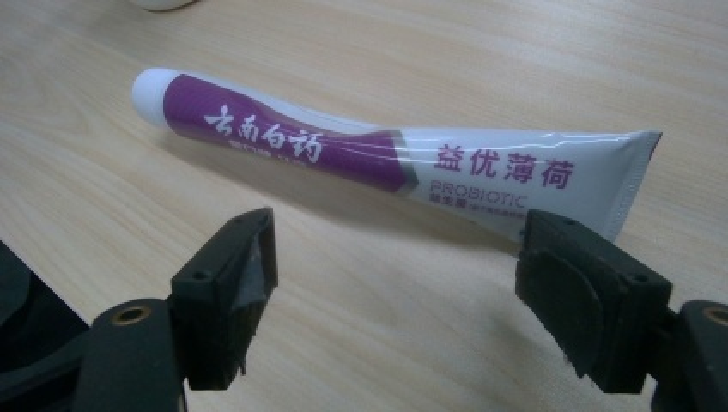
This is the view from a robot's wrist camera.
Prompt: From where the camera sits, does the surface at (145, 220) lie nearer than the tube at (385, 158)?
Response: no

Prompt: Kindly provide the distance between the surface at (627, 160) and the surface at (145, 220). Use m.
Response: Close to 0.182 metres.

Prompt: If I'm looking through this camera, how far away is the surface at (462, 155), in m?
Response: That's 0.113 metres.

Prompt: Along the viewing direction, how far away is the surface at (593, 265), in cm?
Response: 6.9 centimetres from the camera.

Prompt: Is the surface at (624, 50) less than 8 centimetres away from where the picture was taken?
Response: no

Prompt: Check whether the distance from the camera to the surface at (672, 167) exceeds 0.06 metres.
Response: yes

